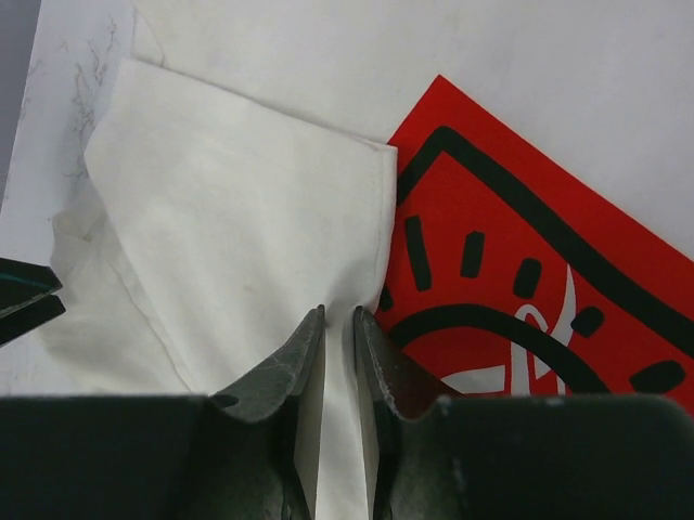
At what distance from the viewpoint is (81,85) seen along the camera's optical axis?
27.5 centimetres

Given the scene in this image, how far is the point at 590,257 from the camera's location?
11.1 cm

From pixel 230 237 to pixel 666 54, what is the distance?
0.525 feet

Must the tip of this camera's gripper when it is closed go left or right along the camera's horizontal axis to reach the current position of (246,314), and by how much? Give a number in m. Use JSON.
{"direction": "left", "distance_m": 0.040}

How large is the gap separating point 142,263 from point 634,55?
0.729 ft

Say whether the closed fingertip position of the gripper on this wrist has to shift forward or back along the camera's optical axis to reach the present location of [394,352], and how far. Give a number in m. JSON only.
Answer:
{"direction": "back", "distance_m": 0.045}

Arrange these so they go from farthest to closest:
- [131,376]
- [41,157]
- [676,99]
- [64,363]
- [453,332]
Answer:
1. [41,157]
2. [64,363]
3. [131,376]
4. [453,332]
5. [676,99]

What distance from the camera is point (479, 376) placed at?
129 mm

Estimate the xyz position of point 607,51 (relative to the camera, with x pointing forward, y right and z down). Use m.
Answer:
(0.108, 0.068, -0.054)

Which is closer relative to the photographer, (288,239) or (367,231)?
(367,231)

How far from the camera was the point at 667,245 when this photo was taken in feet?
0.336

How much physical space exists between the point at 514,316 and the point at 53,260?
30.0cm

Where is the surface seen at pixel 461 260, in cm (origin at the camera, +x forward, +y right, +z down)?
(13.1, 3.6, 0.0)

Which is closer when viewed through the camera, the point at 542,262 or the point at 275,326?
the point at 542,262

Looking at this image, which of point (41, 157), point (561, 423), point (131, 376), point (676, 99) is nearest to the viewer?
point (561, 423)

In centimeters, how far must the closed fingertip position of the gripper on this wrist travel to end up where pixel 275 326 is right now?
3.7

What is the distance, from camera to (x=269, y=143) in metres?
0.174

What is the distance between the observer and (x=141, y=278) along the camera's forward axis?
225mm

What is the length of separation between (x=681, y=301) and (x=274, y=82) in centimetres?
15.7

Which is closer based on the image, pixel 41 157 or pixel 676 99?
pixel 676 99

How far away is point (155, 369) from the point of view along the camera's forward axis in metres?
0.223

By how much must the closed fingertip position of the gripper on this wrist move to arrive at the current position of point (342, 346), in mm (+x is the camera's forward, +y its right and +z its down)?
(6, 1, 10)

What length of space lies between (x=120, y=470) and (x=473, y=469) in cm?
2.6

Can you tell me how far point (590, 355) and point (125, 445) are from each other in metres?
0.115

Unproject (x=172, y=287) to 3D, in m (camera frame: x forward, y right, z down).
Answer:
(0.209, -0.085, 0.013)

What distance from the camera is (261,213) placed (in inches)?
6.99

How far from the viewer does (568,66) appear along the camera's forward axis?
4.48 inches
